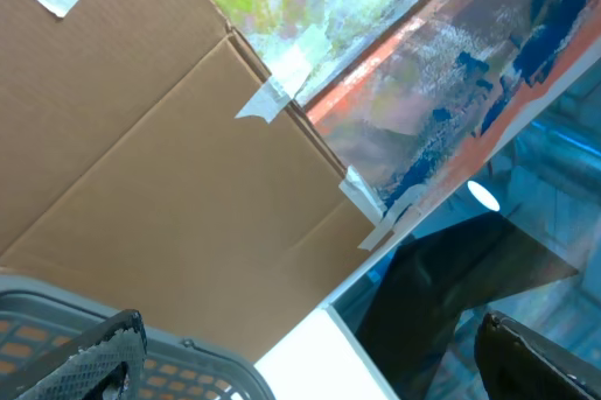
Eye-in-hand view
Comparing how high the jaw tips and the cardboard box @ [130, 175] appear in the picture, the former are lower.
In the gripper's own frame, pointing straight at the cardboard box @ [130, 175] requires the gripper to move down.
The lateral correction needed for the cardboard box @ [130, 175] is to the left.
